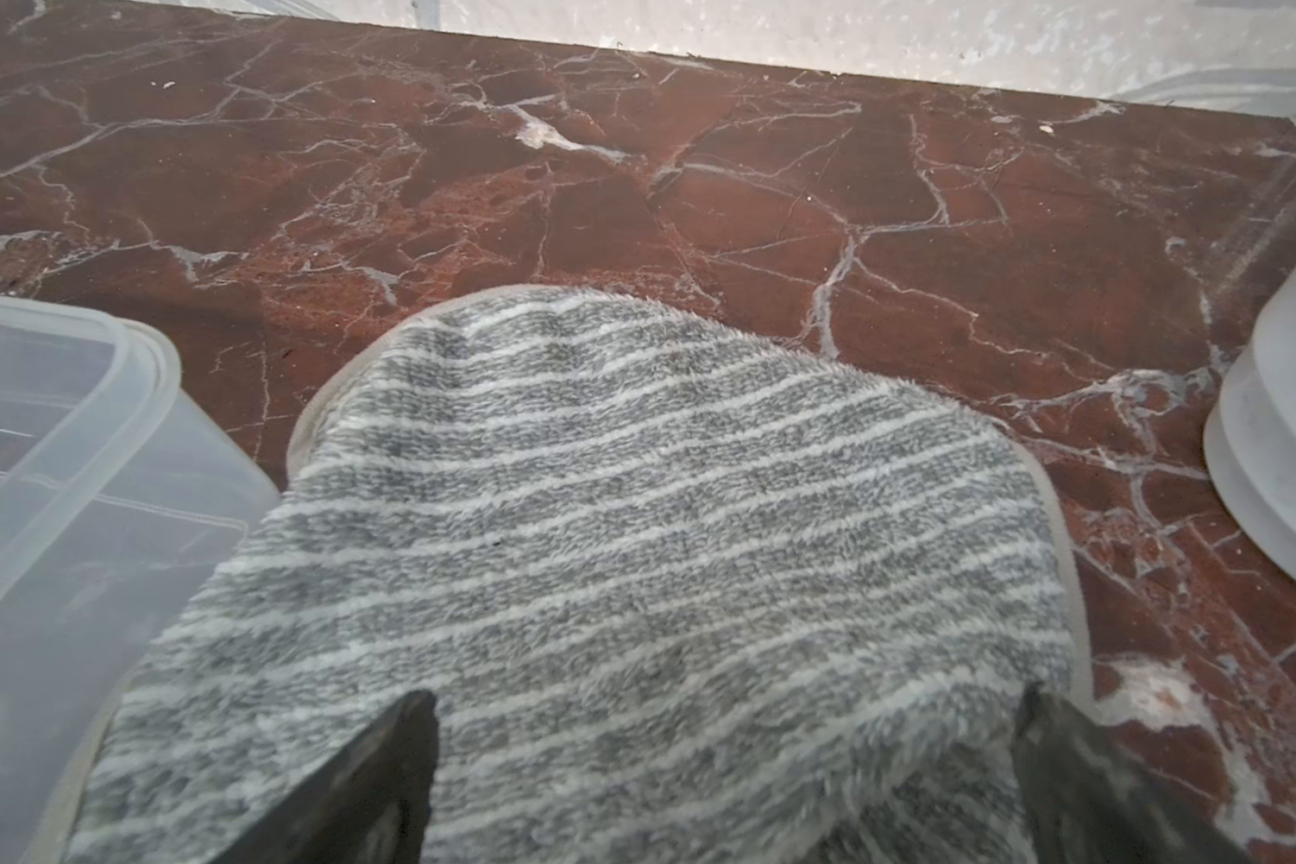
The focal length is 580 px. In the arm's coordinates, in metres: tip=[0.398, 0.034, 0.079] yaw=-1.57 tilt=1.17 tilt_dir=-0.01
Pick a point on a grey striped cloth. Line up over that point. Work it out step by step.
Grey striped cloth: at (701, 557)
Going straight down, the gripper lands at: (721, 768)
Error right in the picture: about -0.007 m
Error up in the picture: about 0.052 m
Picture right, in the arm's axes = (cos(yaw), sin(yaw)) = (cos(-1.57), sin(-1.57)) = (0.001, -1.000)
Picture up, in the arm's axes = (-sin(yaw), cos(yaw)) = (1.000, 0.001)
Move = error right * picture right + error up * picture up = -0.007 * (0.001, -1.000) + 0.052 * (1.000, 0.001) = (0.052, 0.007) m
Goal = tip + move = (0.398, 0.034) + (0.052, 0.007) = (0.450, 0.041) m
Length of the move = sqrt(0.052^2 + 0.007^2) = 0.052 m
Already lined up (within 0.02 m)? 0.052 >= 0.02, so no
